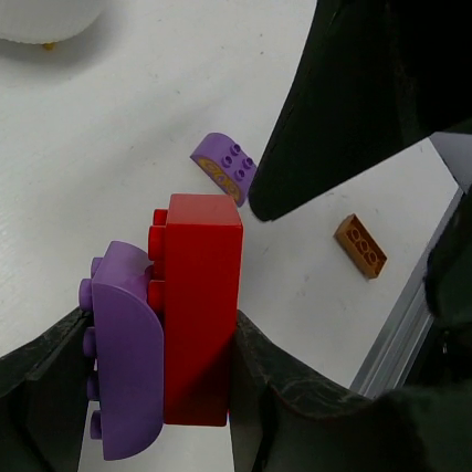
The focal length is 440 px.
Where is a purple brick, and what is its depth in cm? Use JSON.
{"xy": [219, 155], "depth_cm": 36.3}
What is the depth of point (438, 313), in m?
0.078
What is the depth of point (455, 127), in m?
0.148
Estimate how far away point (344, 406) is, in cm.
6.9
